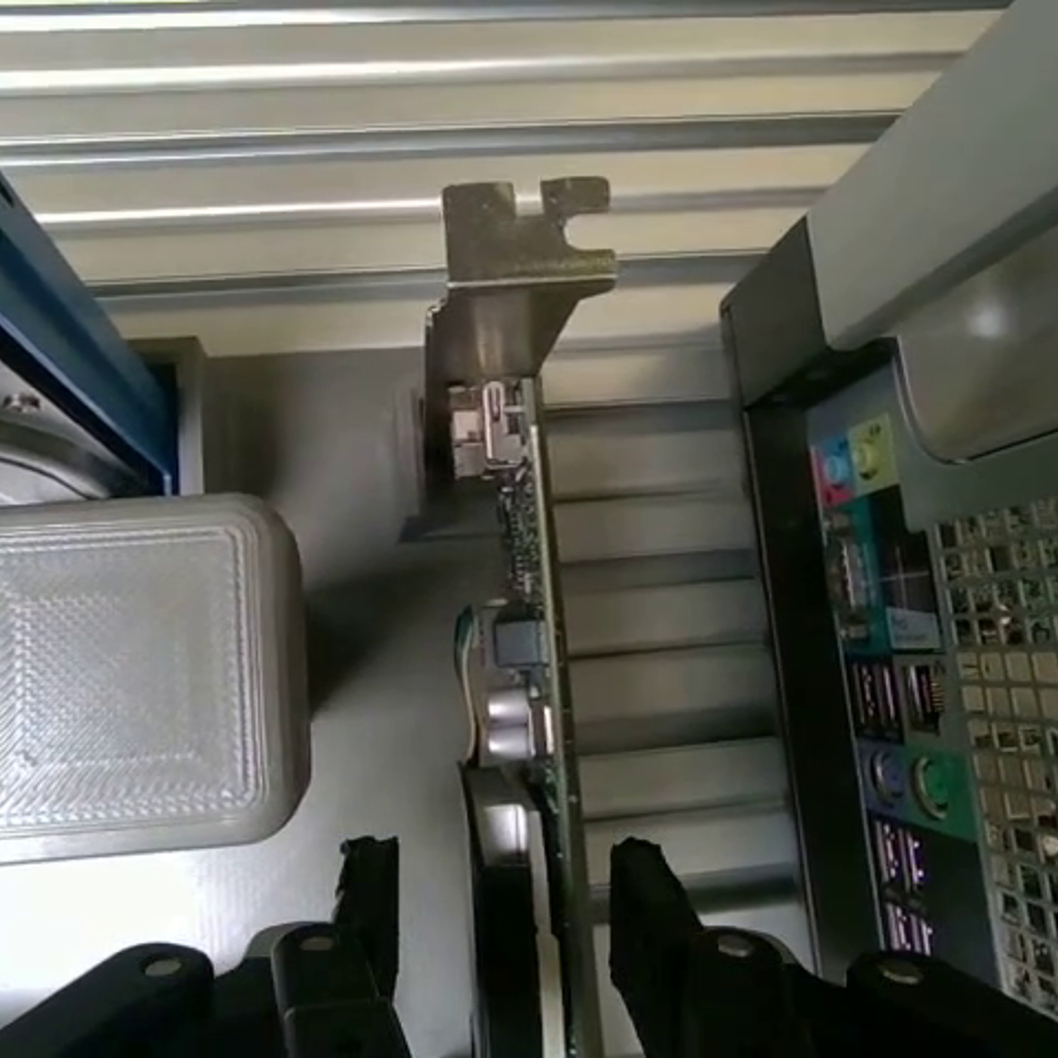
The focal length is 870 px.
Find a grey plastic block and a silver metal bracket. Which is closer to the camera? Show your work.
Grey plastic block: at (117, 673), depth ≈ 6.7 cm
Silver metal bracket: at (508, 276), depth ≈ 9.7 cm
Compare the depths: 6.7 < 9.7
Closer: grey plastic block
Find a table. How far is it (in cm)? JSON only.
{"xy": [393, 133], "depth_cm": 23.4}
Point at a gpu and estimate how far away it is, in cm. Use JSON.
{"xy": [530, 640], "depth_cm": 13.6}
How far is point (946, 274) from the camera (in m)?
0.14
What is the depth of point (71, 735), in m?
0.07
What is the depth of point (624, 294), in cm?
23.1
